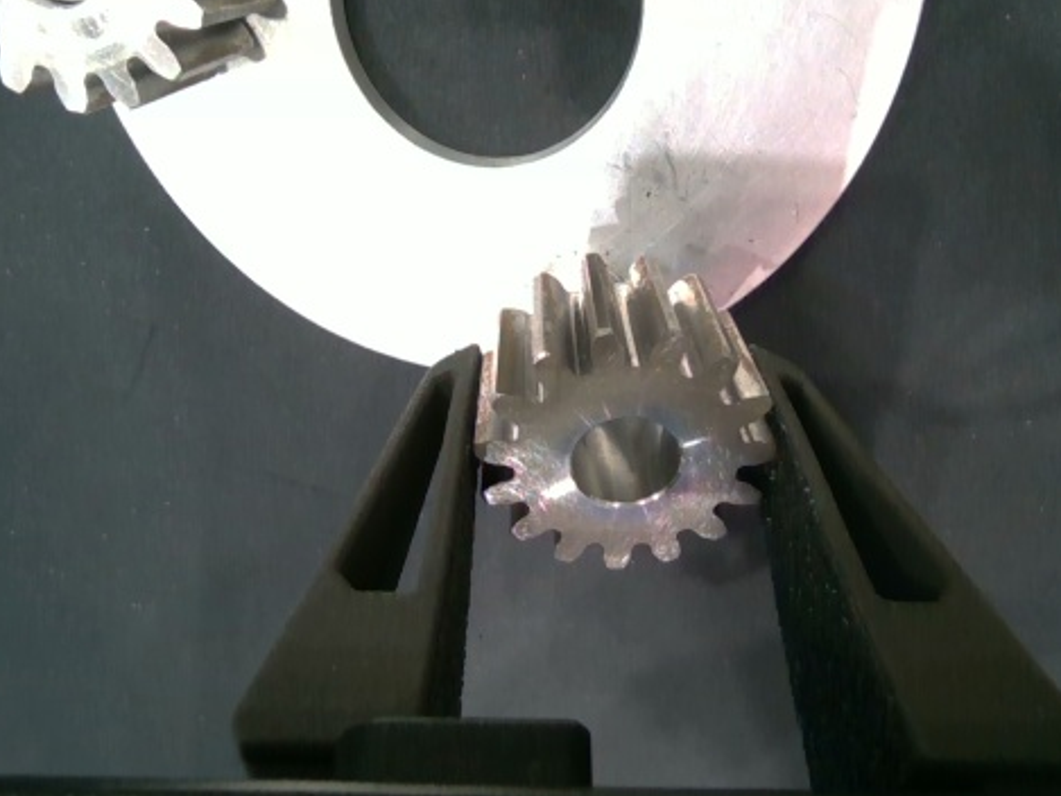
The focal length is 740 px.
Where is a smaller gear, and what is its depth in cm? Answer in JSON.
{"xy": [623, 444], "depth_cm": 10.7}
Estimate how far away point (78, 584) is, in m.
0.207
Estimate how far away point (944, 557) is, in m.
0.081
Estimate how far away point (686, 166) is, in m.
0.132
